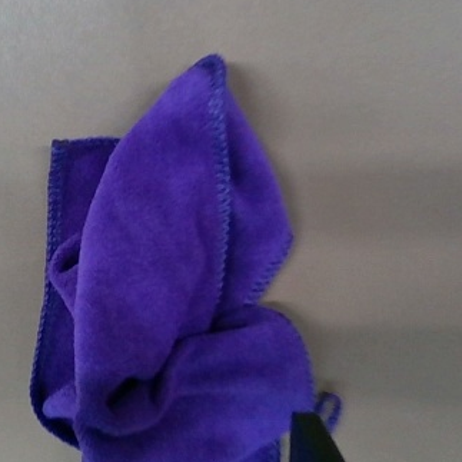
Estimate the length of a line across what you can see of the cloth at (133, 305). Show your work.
Actual span: about 12.6 cm
Edges: (38, 338), (287, 252)
Apparent span = sqrt((287 - 38)^2 + (338 - 252)^2) = 263 px
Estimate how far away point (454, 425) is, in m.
0.258
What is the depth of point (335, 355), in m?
0.258
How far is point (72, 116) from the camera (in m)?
0.246
